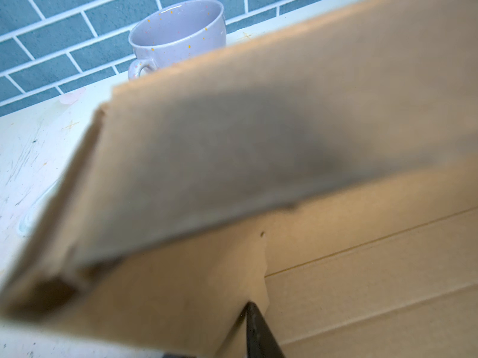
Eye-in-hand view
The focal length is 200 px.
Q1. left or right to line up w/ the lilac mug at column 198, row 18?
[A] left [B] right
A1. [A]

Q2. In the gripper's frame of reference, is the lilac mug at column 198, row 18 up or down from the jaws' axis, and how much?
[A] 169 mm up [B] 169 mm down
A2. [A]

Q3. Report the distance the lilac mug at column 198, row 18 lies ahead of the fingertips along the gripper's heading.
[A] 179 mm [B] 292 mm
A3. [B]

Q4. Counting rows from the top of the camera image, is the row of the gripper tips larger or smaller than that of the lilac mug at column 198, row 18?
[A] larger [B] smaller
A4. [A]

